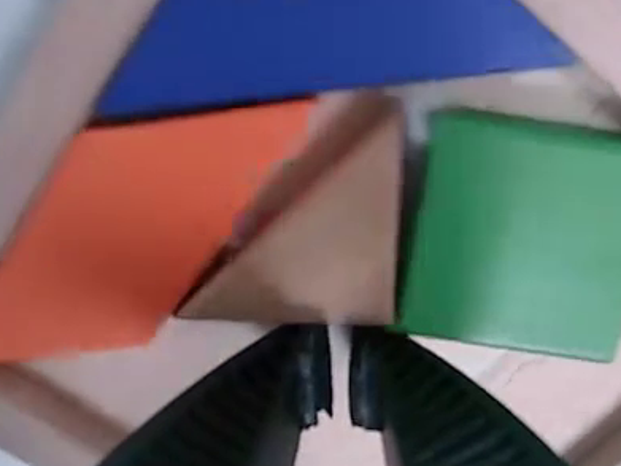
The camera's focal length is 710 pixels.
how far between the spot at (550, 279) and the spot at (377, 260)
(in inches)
Around 1.1 in.
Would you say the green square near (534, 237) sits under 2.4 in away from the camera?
No.
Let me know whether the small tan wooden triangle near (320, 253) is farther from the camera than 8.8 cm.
Yes.
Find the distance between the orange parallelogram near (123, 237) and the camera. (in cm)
Around 11.4 cm.
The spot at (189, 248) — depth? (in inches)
Around 4.5 in.
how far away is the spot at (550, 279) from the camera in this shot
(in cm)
Around 11.2 cm.
